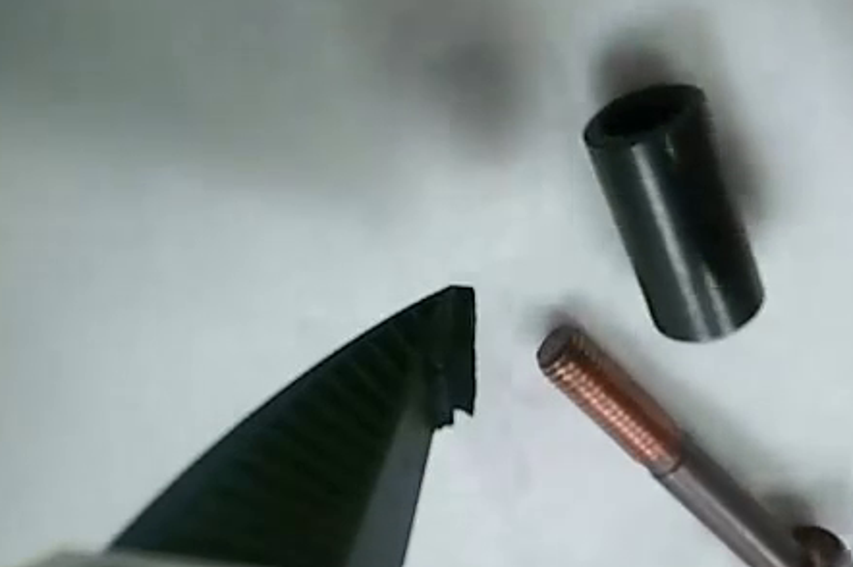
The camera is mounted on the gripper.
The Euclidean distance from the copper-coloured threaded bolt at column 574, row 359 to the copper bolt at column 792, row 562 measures 0.056 m.
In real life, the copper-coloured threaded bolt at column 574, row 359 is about 0.031 m long.
